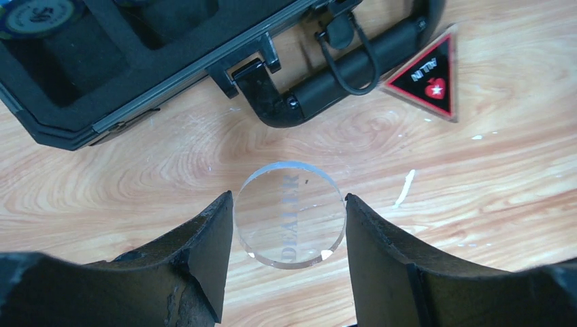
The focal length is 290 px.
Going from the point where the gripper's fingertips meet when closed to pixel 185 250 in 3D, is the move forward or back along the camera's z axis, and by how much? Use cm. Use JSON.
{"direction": "back", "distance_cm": 7.0}

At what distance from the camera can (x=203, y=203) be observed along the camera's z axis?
21.1 cm

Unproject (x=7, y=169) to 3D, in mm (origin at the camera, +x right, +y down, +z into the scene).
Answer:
(-184, 2, 187)

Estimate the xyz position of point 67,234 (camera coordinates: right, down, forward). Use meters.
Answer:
(-0.157, 0.047, 0.201)

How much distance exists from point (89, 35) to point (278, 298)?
0.710 feet

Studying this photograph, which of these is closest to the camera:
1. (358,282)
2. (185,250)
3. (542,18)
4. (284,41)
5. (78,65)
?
(185,250)

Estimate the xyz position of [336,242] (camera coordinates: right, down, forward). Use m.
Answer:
(0.023, 0.041, 0.157)

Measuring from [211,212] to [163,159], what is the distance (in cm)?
10.7

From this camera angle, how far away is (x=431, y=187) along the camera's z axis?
0.236 meters

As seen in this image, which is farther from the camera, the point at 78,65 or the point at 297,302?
the point at 297,302

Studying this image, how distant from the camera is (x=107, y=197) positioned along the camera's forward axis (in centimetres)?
20.0

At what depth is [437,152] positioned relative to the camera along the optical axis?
0.755 ft

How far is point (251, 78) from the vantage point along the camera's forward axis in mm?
157

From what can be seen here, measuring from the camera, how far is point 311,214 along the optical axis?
0.493 ft

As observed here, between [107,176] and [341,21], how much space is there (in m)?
0.180

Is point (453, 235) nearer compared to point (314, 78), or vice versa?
point (314, 78)

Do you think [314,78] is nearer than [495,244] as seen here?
Yes

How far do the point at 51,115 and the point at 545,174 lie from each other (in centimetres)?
35.2

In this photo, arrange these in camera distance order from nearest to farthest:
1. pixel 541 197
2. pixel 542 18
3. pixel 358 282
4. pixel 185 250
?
pixel 185 250, pixel 358 282, pixel 542 18, pixel 541 197

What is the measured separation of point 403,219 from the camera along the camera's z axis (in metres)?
0.238

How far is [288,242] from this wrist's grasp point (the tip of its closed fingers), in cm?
2.3

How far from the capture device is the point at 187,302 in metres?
0.075

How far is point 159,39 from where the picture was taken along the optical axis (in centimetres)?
14.7

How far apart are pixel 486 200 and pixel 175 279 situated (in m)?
0.261

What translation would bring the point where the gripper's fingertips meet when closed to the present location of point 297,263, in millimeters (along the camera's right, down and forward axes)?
(3, 35, 9)

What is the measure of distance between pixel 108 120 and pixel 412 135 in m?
0.199

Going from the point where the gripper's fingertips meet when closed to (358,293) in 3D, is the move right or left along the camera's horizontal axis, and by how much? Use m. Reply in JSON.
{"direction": "right", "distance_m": 0.027}
